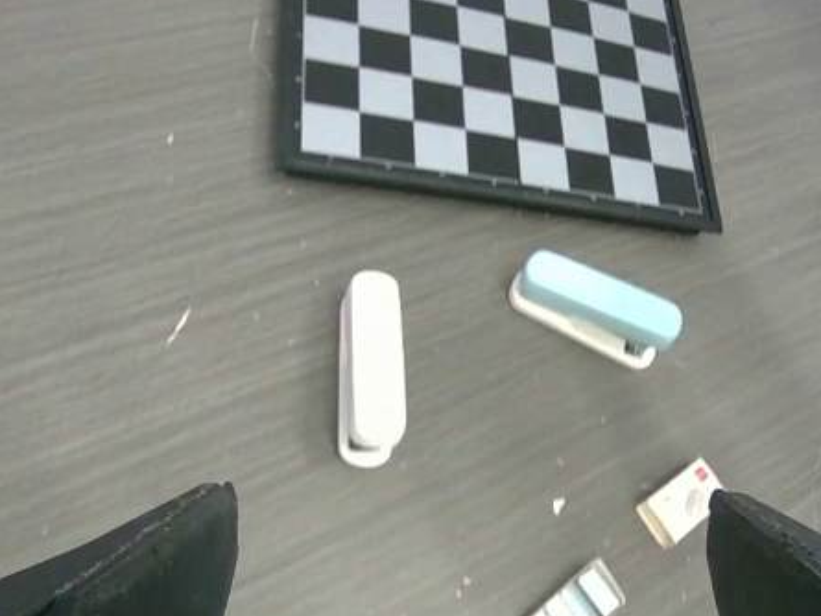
The light blue stapler at 572,297 — how far ahead of the fingertips along the approach axis? I need it in centimetres. Answer in a sentence.
It's 28.1 centimeters.
How far does the TCP still need to travel forward to reach the level of the tiny white staple box at 676,508? I need it in centimetres. Tell me briefly.
Close to 18.4 centimeters.
Which direction and how far sideways to align the fingertips with the light blue stapler at 572,297? I need it in centimetres. Tell me briefly.
5.7 centimeters right.
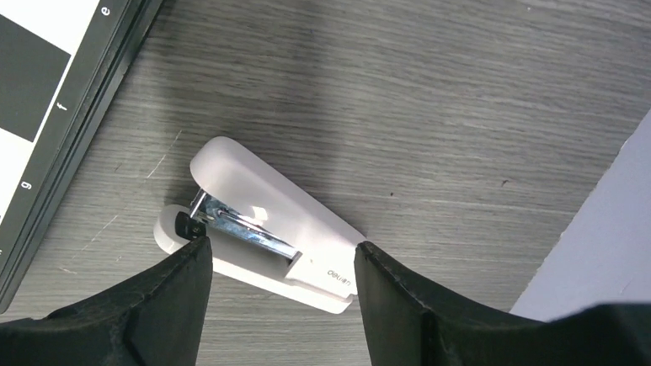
The white stapler at 282,241 — how far ahead of the fingertips along the approach axis? I need it in centimetres. Answer in a sentence.
It's 0.8 centimeters.
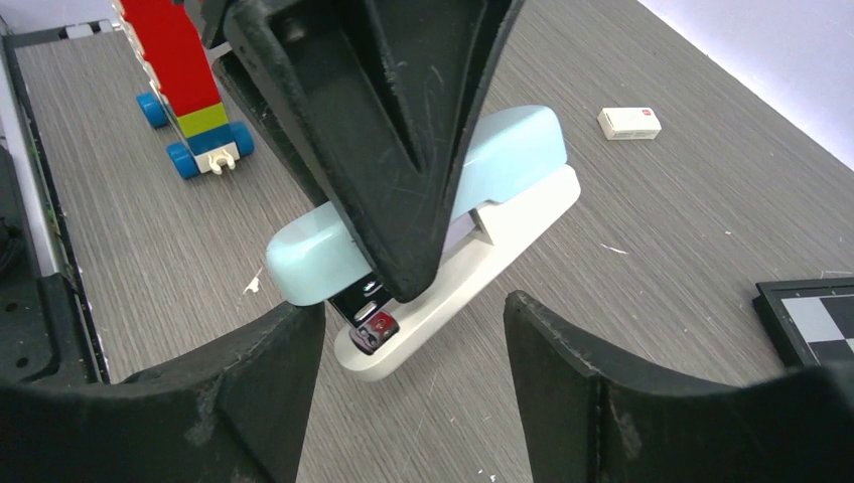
The checkerboard at 805,307 — how far ahead of the fingertips along the approach axis? I need it in centimetres. Answer in a sentence.
It's 10.0 centimeters.
